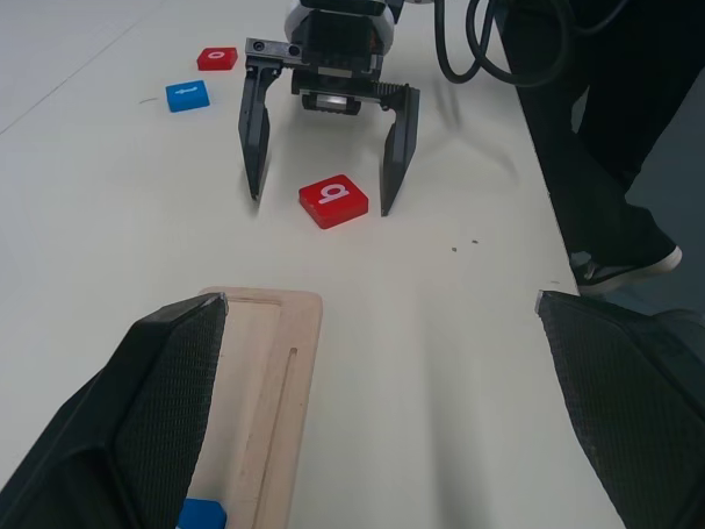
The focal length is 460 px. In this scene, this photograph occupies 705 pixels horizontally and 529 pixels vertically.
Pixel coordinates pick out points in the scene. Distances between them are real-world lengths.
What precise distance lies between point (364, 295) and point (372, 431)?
7.4 centimetres

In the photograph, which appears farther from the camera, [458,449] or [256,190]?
[256,190]

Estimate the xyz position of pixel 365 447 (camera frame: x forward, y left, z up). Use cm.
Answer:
(18.5, -0.5, -7.4)

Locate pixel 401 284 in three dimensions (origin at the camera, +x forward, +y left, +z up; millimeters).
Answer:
(247, -26, -11)

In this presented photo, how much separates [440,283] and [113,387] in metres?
0.20

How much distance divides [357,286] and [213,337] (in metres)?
0.15

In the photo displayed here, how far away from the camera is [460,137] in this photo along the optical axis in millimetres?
348

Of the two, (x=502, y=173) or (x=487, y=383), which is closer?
(x=487, y=383)

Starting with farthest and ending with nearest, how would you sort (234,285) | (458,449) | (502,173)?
(502,173) > (234,285) > (458,449)

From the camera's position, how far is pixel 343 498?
0.17 metres

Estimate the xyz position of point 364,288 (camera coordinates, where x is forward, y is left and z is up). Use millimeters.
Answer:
(244, -6, -13)

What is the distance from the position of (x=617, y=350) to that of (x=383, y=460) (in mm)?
127

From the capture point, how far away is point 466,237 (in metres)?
0.27

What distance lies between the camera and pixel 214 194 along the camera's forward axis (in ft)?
0.98

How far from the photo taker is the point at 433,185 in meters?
0.31

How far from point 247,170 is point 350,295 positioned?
0.11 metres

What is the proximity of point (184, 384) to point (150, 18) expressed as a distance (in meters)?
0.62

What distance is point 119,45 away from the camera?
1.611 feet

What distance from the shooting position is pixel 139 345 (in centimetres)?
7.0

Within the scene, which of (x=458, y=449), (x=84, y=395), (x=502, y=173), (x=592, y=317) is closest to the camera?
(x=84, y=395)

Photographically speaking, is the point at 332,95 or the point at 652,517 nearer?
the point at 652,517

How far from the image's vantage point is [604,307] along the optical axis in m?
0.08

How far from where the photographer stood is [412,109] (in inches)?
11.01
